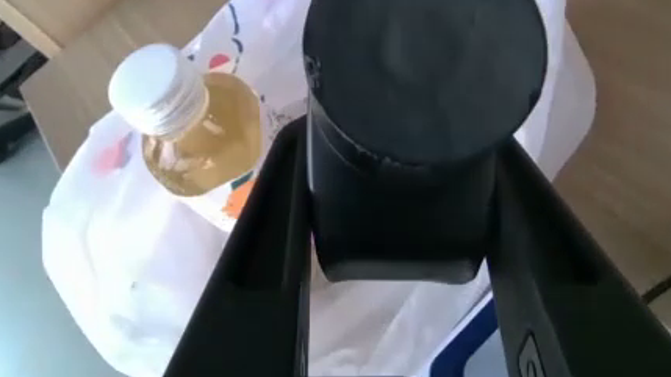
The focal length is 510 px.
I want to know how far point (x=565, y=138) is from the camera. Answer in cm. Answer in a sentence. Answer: From where the picture was taken, point (x=565, y=138) is about 30.0 cm away.
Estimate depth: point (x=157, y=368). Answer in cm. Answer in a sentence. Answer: In this image, the depth of point (x=157, y=368) is roughly 25.2 cm.
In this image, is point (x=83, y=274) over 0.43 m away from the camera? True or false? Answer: False
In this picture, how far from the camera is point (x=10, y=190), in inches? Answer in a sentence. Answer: In camera coordinates, point (x=10, y=190) has a depth of 63.4 in.
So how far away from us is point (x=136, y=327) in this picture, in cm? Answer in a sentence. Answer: Point (x=136, y=327) appears at a camera distance of 27.1 cm.
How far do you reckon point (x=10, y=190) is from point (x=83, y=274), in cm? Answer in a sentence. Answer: In the real scene, point (x=10, y=190) and point (x=83, y=274) are separated by 159.4 cm, point to point.
